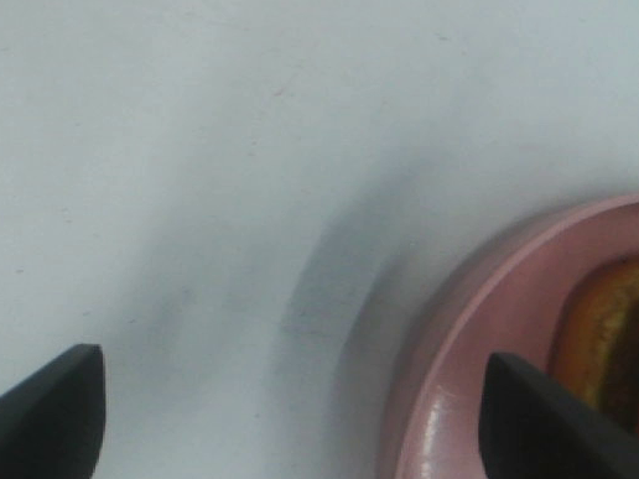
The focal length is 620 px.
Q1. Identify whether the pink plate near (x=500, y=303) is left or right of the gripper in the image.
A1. right

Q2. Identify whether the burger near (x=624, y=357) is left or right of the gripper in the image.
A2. right

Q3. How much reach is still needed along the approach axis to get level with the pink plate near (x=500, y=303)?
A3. 89 mm

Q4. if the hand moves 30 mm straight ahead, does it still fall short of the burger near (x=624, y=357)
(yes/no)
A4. yes

